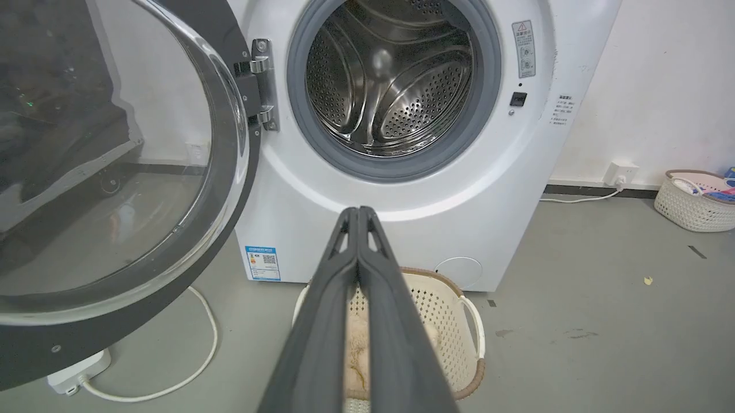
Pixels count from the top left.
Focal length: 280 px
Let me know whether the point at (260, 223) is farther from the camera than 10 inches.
Yes
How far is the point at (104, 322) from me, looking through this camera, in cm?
31 centimeters
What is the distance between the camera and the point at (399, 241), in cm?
60 centimeters
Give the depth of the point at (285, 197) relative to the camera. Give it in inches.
21 inches
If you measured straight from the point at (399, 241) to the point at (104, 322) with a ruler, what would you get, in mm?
477 millimeters
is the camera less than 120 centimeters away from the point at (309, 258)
Yes
